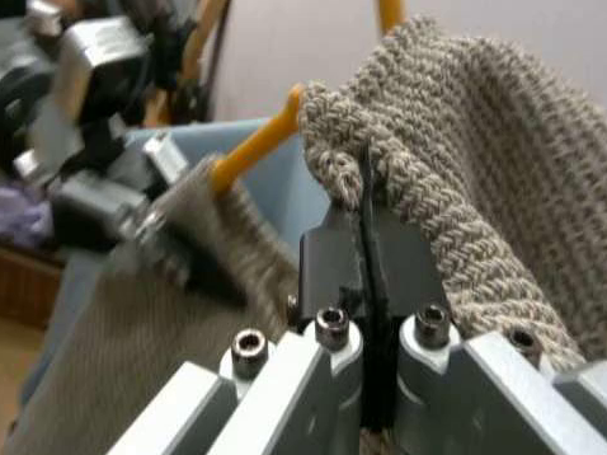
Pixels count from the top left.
Question: Which sits in front relative to the camera, pixel (221, 273) or pixel (18, 286)?
Options: pixel (18, 286) | pixel (221, 273)
Answer: pixel (221, 273)

Question: Camera distance of pixel (18, 210)?
Options: 0.61 m | 0.29 m | 1.31 m | 0.13 m
Answer: 1.31 m

Question: how far pixel (18, 210) from pixel (221, 273)
Options: 5.52 m | 11.10 m | 2.74 m | 1.36 m
Answer: 1.36 m

Question: Next, the distance between pixel (33, 233) and pixel (18, 286).
Options: 0.13 m | 0.03 m | 0.06 m | 0.29 m
Answer: 0.13 m

Question: the camera and pixel (33, 233) less than 1 m apart?
Options: Yes | No
Answer: No

